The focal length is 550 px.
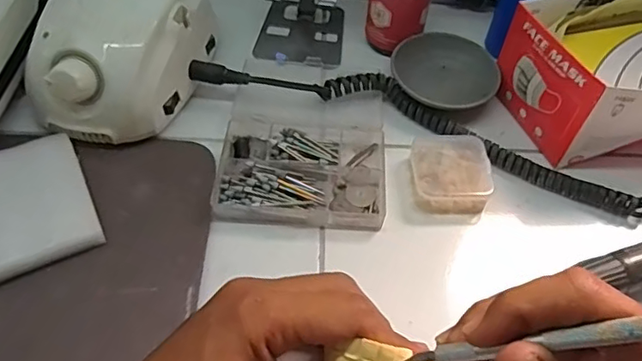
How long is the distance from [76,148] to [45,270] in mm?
92

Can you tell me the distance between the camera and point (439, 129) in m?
0.424

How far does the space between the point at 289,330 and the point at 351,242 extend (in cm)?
12.4

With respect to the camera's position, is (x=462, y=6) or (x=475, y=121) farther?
(x=462, y=6)

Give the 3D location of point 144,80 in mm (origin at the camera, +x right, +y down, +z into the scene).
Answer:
(-123, -71, 384)

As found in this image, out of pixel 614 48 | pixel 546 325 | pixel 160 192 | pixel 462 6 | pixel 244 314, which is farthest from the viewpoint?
pixel 462 6

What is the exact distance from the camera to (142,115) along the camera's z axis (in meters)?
0.392

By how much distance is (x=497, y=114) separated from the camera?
1.450 feet

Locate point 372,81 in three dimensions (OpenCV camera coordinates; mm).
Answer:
(42, -81, 437)

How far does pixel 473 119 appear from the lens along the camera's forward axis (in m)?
0.443

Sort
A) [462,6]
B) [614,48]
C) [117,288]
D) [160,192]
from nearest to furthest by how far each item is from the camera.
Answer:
[117,288], [160,192], [614,48], [462,6]

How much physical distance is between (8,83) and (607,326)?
0.408m

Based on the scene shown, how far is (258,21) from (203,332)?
324mm

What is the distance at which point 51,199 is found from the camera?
360mm

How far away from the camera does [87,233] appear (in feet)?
1.168

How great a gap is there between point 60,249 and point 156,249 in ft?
0.184

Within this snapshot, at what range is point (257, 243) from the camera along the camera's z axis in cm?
36.8

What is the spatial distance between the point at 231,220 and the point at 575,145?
0.255m

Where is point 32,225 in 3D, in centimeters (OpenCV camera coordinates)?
(-17.8, 2.7, 35.0)

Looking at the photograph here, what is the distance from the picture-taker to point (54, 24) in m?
0.377

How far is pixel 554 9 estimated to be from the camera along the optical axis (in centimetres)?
41.6

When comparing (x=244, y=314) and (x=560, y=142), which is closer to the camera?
(x=244, y=314)
